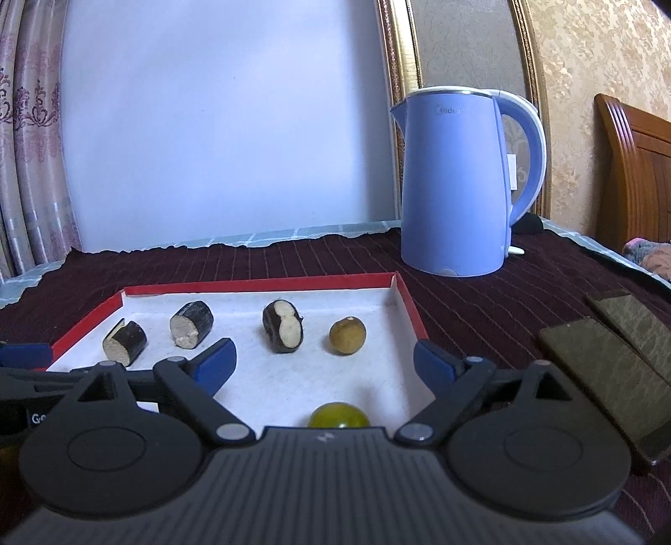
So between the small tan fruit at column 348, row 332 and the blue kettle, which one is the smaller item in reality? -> The small tan fruit
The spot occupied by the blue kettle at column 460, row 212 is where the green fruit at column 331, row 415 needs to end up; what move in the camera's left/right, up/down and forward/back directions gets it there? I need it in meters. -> Right: 0.154 m / up: 0.139 m / forward: 0.192 m
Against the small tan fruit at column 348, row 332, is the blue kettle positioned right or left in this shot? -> Right
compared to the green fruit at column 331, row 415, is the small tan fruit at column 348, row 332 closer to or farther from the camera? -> Farther
